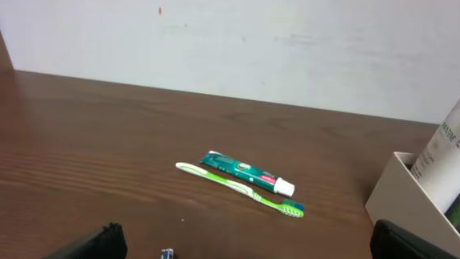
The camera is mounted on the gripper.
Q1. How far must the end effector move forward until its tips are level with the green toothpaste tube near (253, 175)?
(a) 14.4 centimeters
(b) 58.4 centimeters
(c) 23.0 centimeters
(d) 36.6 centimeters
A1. c

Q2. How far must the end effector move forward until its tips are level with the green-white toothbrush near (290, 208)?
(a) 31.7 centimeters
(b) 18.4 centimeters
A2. b

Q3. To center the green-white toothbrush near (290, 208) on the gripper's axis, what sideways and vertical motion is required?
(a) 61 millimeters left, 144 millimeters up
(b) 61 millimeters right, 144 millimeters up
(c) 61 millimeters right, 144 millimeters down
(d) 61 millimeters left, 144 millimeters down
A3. c

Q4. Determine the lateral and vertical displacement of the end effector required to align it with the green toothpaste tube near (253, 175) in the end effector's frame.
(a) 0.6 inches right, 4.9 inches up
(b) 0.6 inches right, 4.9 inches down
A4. b

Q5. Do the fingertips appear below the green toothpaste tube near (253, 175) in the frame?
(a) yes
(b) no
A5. a

